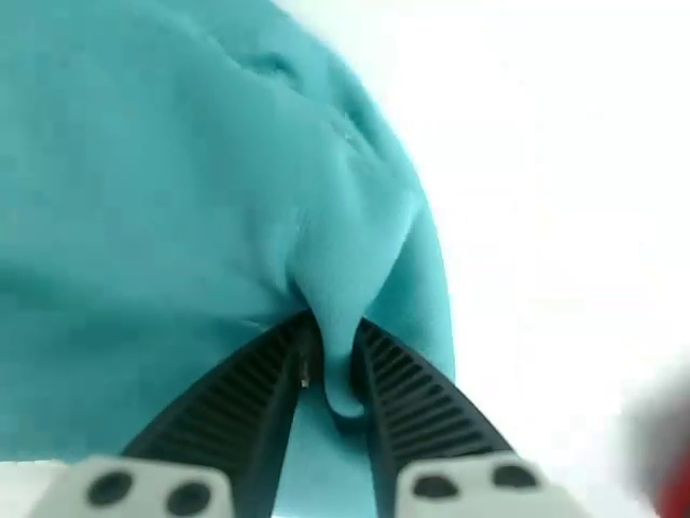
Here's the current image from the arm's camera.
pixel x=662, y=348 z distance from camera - 8.2 inches
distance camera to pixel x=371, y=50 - 7.2 inches
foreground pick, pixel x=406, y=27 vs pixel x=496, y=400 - Pixel x=406, y=27
